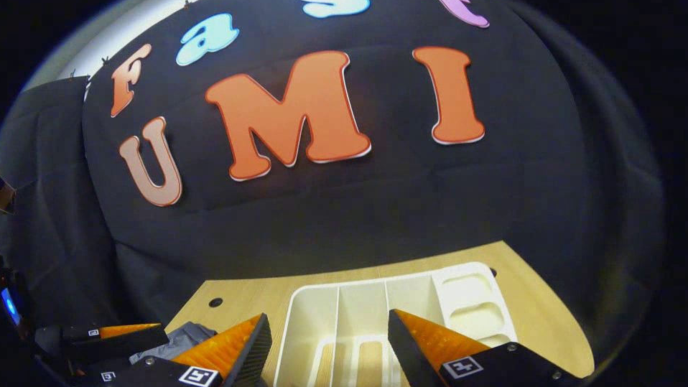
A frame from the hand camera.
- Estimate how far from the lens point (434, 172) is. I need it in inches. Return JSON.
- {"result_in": 19.5}
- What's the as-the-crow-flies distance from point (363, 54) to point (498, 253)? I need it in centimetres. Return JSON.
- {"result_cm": 67.6}
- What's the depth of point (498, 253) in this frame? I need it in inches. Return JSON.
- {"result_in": 21.6}
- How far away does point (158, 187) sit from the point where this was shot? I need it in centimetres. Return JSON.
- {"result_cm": 56.0}
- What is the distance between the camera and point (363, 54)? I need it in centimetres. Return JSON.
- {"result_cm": 40.5}
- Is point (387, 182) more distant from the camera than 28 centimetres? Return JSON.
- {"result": true}
